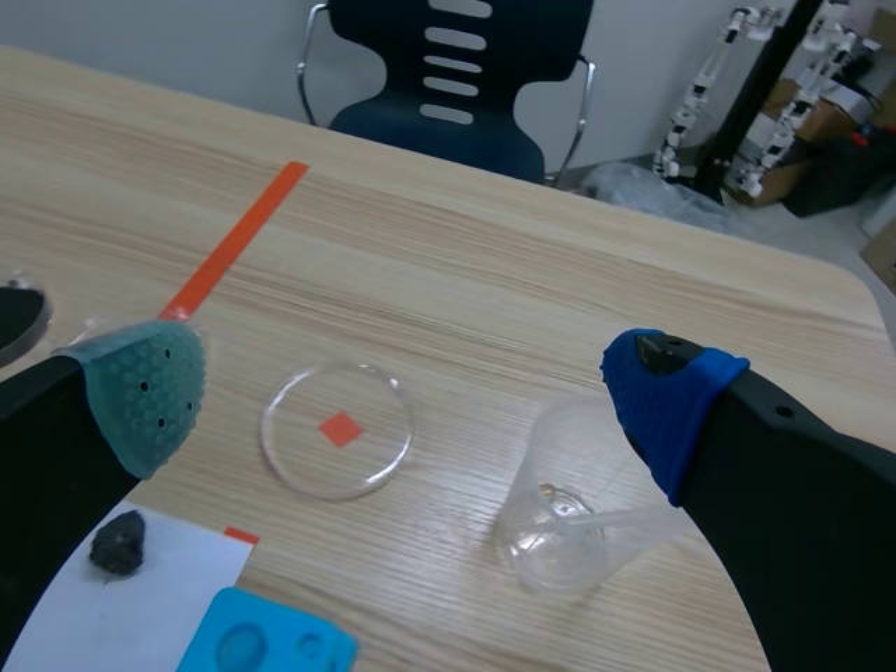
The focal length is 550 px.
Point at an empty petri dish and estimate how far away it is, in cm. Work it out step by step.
Pixel: (336, 429)
Opposite edges: (261, 431), (412, 431)
Size in the image = 412 - 261 = 151 px
True size ~ 9.2 cm
Depth = focal length * true size / size in the image = 550 * 9.2 / 151 = 33.5 cm
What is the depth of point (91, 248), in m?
0.41
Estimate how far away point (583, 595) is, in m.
0.30
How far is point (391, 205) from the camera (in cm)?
48.3
